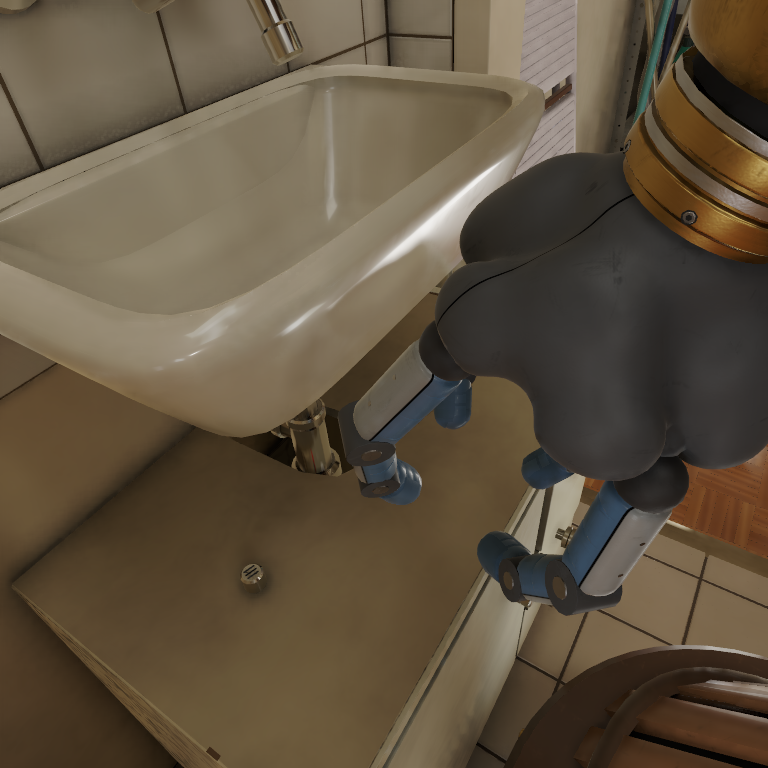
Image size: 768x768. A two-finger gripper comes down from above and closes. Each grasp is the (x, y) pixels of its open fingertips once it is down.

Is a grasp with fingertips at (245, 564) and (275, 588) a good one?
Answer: Yes

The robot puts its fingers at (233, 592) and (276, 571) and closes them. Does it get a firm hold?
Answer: Yes

